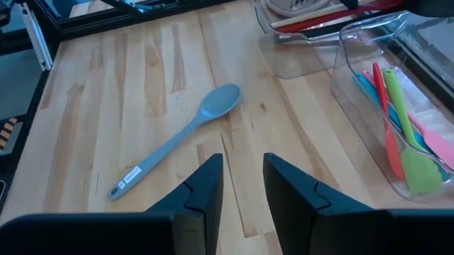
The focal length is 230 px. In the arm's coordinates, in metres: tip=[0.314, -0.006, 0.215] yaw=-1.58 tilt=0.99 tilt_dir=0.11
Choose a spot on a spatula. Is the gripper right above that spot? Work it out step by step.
Spatula: pixel (423, 176)
Where the gripper would land: (264, 242)
Error right in the picture: about 0.214 m
Error up in the picture: about 0.073 m
Picture right, in the arm's axes = (cos(yaw), sin(yaw)) = (cos(-1.58), sin(-1.58)) = (-0.009, -1.000)
Picture up, in the arm's axes = (-sin(yaw), cos(yaw)) = (1.000, -0.009)
Move = error right * picture right + error up * picture up = 0.214 * (-0.009, -1.000) + 0.073 * (1.000, -0.009) = (0.071, -0.215) m
Target = tip + move = (0.314, -0.006) + (0.071, -0.215) = (0.385, -0.221) m
Length of the move = sqrt(0.071^2 + (-0.215)^2) = 0.226 m
Lined up (within 0.02 m)? 0.226 >= 0.02, so no
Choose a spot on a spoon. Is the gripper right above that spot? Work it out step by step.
Spoon: pixel (221, 99)
Where the gripper would land: (264, 242)
Error right in the picture: about -0.054 m
Error up in the picture: about 0.230 m
Picture right, in the arm's axes = (cos(yaw), sin(yaw)) = (cos(-1.58), sin(-1.58)) = (-0.009, -1.000)
Picture up, in the arm's axes = (-sin(yaw), cos(yaw)) = (1.000, -0.009)
Move = error right * picture right + error up * picture up = -0.054 * (-0.009, -1.000) + 0.230 * (1.000, -0.009) = (0.230, 0.052) m
Target = tip + move = (0.314, -0.006) + (0.230, 0.052) = (0.544, 0.046) m
Length of the move = sqrt(0.230^2 + 0.052^2) = 0.236 m
Lined up (within 0.02 m)? 0.236 >= 0.02, so no
